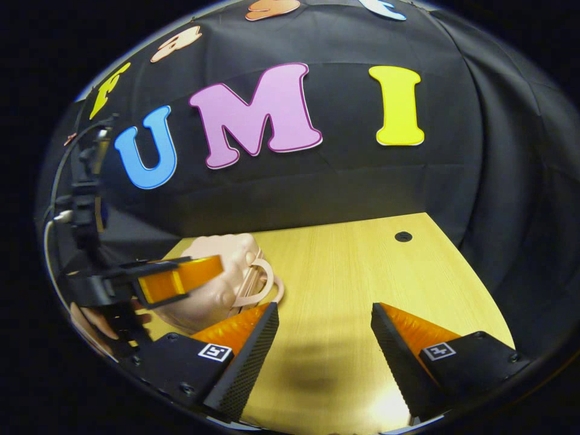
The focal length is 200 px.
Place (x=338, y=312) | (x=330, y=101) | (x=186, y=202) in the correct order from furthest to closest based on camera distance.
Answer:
(x=186, y=202) > (x=330, y=101) > (x=338, y=312)

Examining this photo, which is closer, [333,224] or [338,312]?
[338,312]

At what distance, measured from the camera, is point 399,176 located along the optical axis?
0.536 metres

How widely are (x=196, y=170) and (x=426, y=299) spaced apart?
76.0 cm

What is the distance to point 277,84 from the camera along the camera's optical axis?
409 millimetres

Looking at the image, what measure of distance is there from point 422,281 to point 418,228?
10.23 inches

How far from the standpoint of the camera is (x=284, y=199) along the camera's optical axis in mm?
631

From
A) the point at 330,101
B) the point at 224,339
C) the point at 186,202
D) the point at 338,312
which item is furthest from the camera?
the point at 186,202

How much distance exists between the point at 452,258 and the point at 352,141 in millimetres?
471

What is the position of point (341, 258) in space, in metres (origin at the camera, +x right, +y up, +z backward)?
(0.141, -0.132, -0.521)

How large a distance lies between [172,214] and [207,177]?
274 mm

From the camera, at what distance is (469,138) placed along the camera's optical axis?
40.4 cm

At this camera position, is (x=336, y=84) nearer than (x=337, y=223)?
Yes

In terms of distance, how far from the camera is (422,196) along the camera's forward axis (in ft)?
1.849

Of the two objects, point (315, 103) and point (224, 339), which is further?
point (315, 103)

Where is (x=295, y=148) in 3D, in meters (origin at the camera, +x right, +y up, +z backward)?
(0.009, 0.220, -0.516)

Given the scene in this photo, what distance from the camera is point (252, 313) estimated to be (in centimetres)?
12.4

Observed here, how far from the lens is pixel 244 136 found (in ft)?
1.643

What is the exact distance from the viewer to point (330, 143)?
501 millimetres

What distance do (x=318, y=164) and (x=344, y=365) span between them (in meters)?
0.564

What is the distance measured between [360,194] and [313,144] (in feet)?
0.783

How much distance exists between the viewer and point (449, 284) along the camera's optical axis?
313 millimetres

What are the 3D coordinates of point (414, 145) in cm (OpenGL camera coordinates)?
(37.0, 25.6, -46.8)
